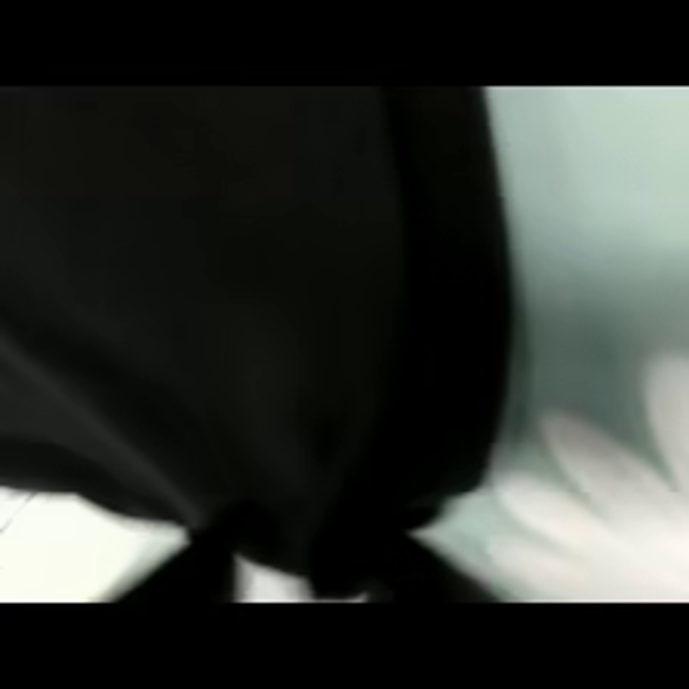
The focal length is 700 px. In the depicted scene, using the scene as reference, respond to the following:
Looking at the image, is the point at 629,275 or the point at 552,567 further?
the point at 552,567

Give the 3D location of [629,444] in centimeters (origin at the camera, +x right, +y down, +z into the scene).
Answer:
(5.2, 1.0, 11.0)

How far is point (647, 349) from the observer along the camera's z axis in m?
0.099

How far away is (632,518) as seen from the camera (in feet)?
0.392

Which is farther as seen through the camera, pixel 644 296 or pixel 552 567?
pixel 552 567

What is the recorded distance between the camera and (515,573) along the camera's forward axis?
0.145 m

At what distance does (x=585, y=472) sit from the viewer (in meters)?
0.118

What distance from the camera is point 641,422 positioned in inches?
4.20

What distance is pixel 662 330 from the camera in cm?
9.6

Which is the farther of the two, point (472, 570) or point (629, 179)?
point (472, 570)

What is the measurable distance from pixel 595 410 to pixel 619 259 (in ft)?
0.088

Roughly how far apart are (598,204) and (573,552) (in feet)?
0.229

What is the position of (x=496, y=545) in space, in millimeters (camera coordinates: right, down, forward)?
(40, 33, 142)

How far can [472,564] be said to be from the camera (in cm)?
15.1

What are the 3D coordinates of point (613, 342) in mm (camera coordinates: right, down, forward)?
(45, -6, 101)

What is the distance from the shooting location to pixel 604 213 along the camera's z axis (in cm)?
9.0

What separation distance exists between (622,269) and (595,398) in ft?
0.075

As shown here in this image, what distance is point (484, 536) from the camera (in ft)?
0.467

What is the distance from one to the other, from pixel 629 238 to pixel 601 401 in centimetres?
2.8
